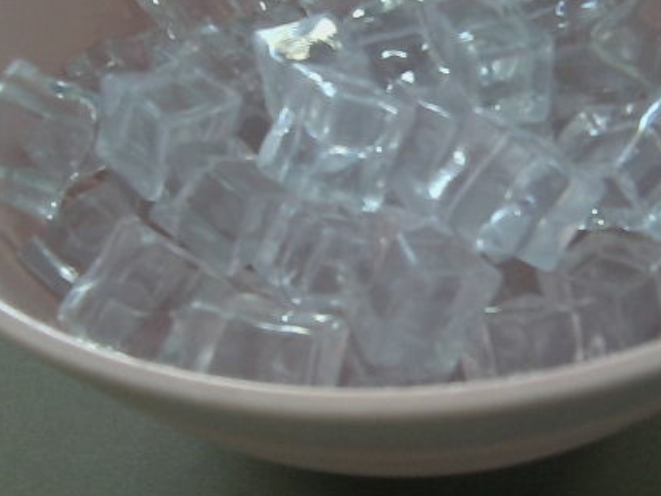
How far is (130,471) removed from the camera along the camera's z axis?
7.61 inches

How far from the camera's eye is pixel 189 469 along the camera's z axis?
0.19m

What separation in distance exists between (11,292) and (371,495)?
94 mm

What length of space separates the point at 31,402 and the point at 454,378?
12.6 centimetres

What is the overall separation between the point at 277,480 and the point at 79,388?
0.210ft

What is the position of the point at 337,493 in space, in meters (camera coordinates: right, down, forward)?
(0.002, 0.059, 0.182)

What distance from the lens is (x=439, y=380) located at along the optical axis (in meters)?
0.14

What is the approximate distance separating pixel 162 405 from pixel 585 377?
0.213 feet

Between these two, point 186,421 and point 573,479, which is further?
point 573,479

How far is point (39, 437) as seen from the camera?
0.20m

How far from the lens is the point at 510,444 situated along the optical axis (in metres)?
0.12

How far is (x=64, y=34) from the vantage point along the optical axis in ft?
0.67

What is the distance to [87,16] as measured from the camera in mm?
209

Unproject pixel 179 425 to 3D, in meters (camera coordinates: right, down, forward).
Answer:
(-0.026, 0.031, 0.133)

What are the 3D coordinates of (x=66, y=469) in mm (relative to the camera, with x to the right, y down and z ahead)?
(-68, 57, 197)

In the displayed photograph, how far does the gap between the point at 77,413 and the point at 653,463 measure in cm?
14.9

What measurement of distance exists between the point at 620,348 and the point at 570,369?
4.5 cm

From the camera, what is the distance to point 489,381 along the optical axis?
107 millimetres

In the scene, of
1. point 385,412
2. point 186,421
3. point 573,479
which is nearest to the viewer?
point 385,412

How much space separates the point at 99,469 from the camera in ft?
0.64

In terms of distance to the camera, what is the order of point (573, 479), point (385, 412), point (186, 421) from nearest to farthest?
point (385, 412), point (186, 421), point (573, 479)
